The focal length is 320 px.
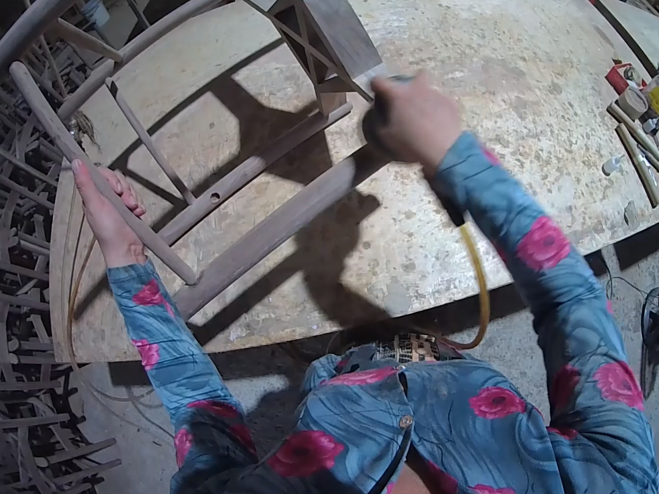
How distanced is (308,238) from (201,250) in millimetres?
241

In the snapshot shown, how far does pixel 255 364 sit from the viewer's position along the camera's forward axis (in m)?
1.297

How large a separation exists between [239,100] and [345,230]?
0.453 meters

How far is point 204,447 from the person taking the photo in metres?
0.237

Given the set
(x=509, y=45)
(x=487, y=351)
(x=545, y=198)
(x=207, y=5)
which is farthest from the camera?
(x=487, y=351)

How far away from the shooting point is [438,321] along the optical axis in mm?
1217

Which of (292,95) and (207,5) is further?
(292,95)

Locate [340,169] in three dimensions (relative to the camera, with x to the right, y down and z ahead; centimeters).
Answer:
(1.3, -10.0, 39.9)

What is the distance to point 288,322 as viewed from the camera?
2.000 ft

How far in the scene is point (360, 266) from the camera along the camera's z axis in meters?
0.620

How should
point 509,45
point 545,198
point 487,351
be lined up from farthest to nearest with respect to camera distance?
1. point 487,351
2. point 509,45
3. point 545,198

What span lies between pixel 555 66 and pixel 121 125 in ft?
4.574

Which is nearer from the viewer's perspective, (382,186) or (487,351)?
(382,186)

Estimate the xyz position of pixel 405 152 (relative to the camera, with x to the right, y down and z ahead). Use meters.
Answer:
(0.075, -0.095, 0.300)

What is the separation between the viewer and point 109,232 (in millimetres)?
272

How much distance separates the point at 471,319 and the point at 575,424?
1.225 metres

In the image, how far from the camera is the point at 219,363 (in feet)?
4.422

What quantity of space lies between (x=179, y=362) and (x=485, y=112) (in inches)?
31.85

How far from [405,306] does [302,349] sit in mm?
811

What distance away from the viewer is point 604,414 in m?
0.140

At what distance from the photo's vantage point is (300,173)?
689 millimetres

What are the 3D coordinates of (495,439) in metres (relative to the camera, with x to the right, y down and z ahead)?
(0.121, 0.148, 0.181)

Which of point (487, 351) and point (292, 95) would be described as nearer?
point (292, 95)
